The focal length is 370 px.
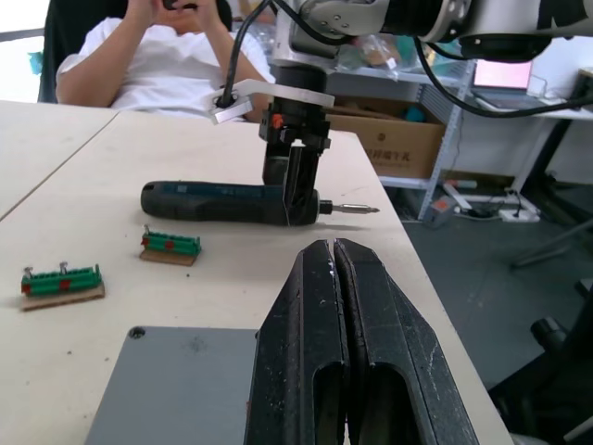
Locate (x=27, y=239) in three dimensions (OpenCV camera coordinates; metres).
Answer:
(-0.227, 0.016, 0.305)

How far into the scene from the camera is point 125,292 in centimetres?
27.1

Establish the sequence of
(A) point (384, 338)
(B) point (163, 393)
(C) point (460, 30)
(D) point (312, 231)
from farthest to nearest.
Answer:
(D) point (312, 231) > (C) point (460, 30) > (B) point (163, 393) > (A) point (384, 338)

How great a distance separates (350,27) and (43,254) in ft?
1.02

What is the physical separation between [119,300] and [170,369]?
4.82 inches

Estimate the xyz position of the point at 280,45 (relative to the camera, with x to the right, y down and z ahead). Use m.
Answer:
(-0.015, -0.154, 0.321)

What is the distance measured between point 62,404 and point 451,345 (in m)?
0.25

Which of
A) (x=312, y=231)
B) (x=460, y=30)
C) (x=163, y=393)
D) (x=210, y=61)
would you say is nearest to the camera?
(x=163, y=393)

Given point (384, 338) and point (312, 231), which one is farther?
point (312, 231)

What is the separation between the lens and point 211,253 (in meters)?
0.32

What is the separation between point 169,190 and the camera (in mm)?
342

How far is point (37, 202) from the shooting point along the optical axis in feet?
1.16

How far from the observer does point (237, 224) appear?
36.3cm

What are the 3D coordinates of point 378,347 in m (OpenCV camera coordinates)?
(0.013, 0.021, 0.060)

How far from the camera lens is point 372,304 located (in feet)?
0.22

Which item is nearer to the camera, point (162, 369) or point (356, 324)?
point (356, 324)

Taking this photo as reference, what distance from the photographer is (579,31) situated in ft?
0.81

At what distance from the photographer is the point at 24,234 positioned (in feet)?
1.02

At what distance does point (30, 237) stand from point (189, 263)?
0.14 metres

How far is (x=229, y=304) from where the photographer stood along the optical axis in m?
0.28

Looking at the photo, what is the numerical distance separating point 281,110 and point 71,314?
0.23m

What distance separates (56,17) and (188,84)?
43.0 centimetres

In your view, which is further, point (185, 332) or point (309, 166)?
point (309, 166)
